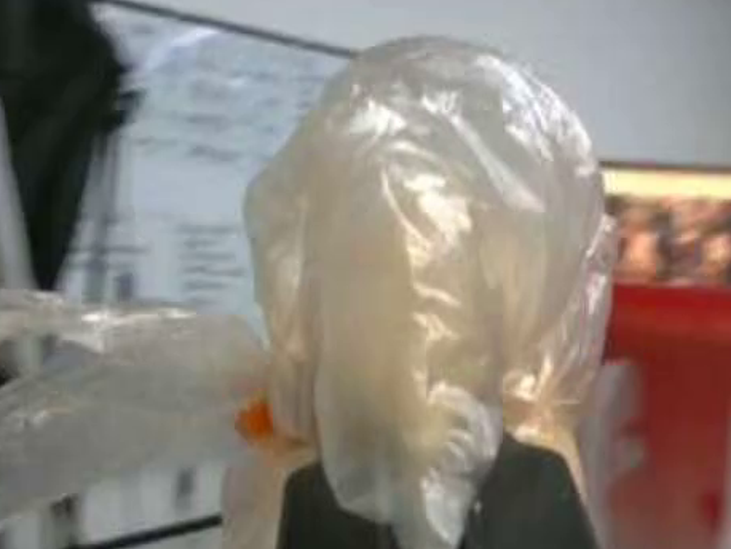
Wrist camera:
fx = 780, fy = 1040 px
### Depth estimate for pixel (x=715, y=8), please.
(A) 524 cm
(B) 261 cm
A

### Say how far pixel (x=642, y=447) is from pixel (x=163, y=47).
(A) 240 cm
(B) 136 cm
A

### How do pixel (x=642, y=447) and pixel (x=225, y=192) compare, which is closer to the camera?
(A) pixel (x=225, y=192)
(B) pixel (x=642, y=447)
B

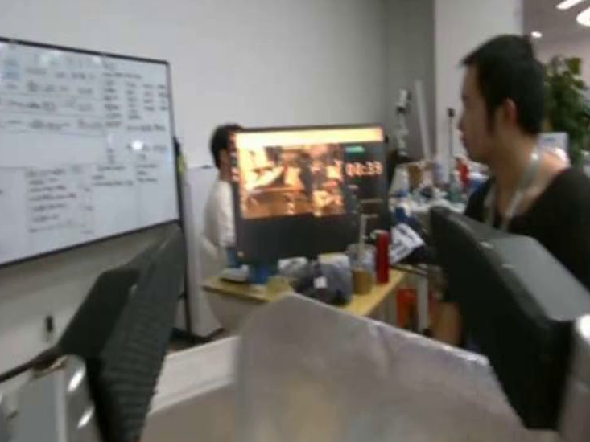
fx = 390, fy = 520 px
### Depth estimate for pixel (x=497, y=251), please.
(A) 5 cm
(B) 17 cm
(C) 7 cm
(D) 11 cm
D

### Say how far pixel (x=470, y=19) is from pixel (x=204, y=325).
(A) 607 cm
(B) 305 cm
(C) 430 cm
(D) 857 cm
C

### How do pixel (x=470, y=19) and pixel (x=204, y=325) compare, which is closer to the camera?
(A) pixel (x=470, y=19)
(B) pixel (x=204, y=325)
B

